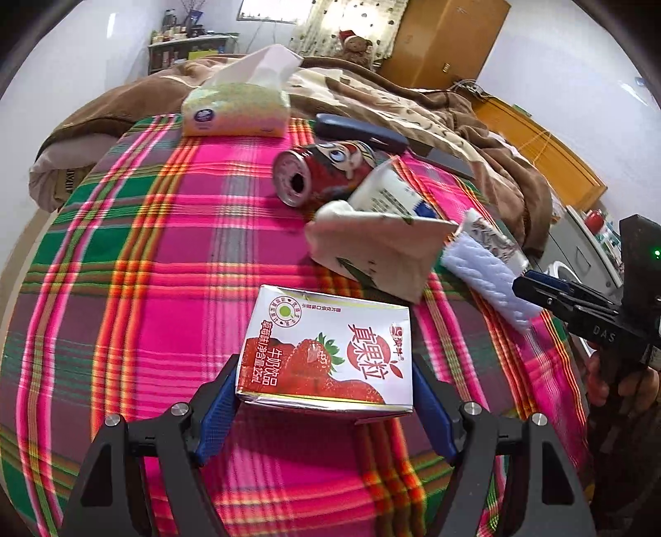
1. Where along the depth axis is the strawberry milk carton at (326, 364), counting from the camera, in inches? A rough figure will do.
Approximately 4 in.
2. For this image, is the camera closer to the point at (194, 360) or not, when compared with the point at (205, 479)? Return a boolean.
false
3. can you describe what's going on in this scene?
a bed or similar surface covered with a colorful checked cloth has a few everyday things on it, like a crushed-looking pile of packaging, a drink can and a pack of tissues. a black gripper with blue pads is in front, around a small box with strawberries on it. behind are rumpled brown bedding, a teddy bear, a wooden cabinet and a curtained window, and someone's hand is at the right.
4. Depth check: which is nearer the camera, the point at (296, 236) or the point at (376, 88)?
The nearer one is the point at (296, 236).
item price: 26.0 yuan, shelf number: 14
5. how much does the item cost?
26.0 yuan
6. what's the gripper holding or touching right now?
a small strawberry drink box
